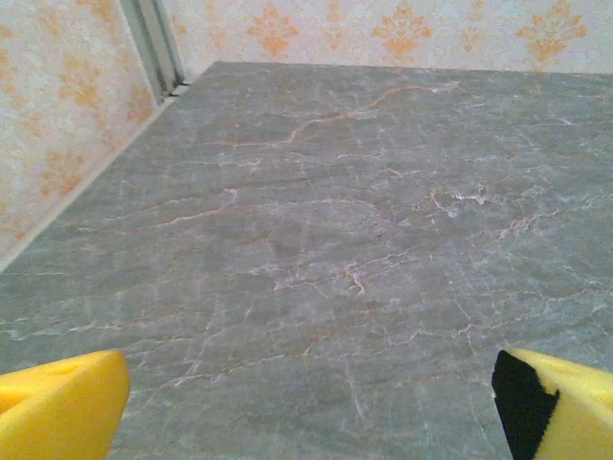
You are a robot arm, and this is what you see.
distance camera to the spot at pixel x=215, y=197 - 279 mm
the spot at pixel x=203, y=173 vs the spot at pixel x=221, y=274 closest - The spot at pixel x=221, y=274
the spot at pixel x=103, y=308 camera distance - 216 mm
depth at the spot at pixel x=246, y=422 - 166 mm
point-to-point distance the spot at pixel x=448, y=245–the spot at pixel x=203, y=173 - 191 mm
